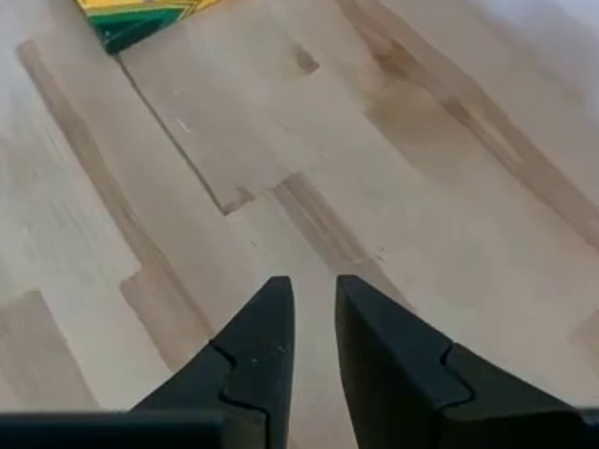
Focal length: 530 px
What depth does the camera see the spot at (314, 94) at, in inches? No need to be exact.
11
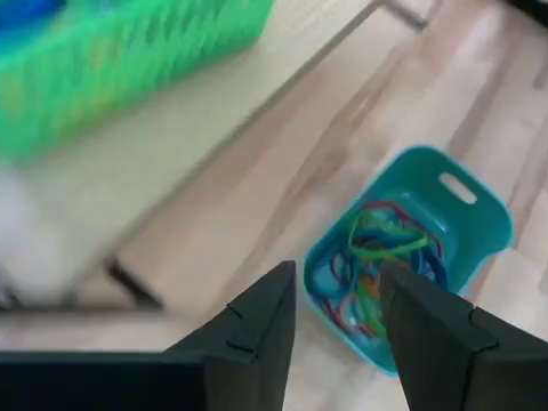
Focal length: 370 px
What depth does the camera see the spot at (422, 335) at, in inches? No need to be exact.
3
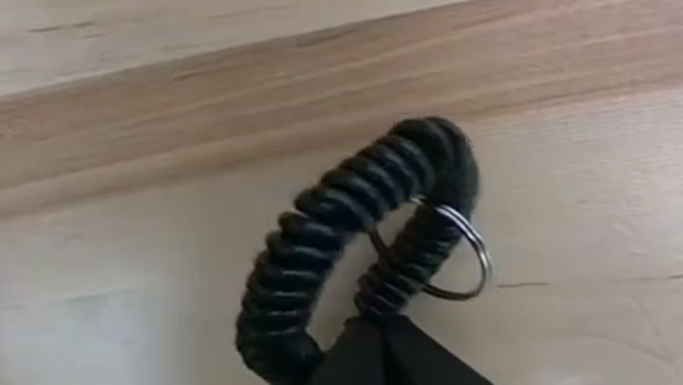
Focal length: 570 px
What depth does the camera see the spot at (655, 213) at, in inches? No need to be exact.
4
